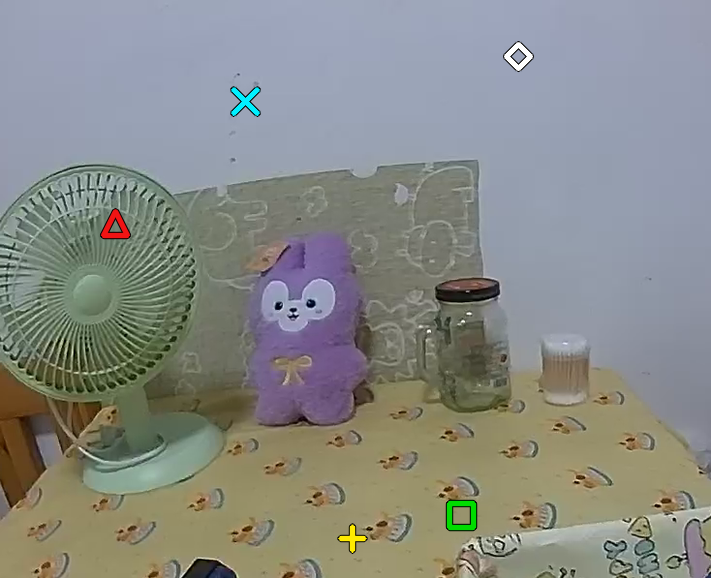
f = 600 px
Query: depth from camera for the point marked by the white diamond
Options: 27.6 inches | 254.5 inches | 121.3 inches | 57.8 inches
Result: 27.6 inches
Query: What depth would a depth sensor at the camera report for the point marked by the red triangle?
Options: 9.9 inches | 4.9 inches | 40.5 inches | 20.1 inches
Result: 20.1 inches
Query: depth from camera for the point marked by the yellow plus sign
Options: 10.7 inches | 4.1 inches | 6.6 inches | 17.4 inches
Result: 17.4 inches
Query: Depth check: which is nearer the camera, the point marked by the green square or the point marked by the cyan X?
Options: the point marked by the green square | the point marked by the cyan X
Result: the point marked by the green square
